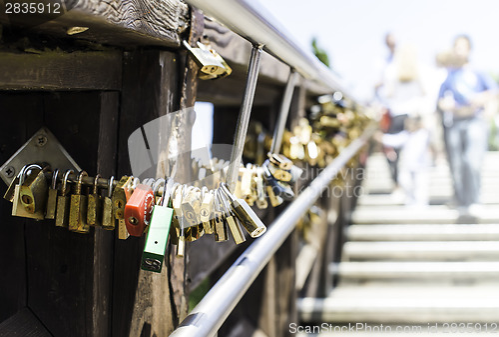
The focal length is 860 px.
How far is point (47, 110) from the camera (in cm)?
233.2
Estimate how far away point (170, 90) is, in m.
2.420
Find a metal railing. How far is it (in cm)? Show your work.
Location: (260, 253)
Endpoints: (187, 335), (370, 127)
Size in pixels = sqrt((370 - 187)^2 + (335 - 127)^2) = 277 px
True size: about 78.9 cm
Distance from the camera = focal length * true size / size in pixels = 860 * 78.9 / 277 = 245.0 cm
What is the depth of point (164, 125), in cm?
238.5
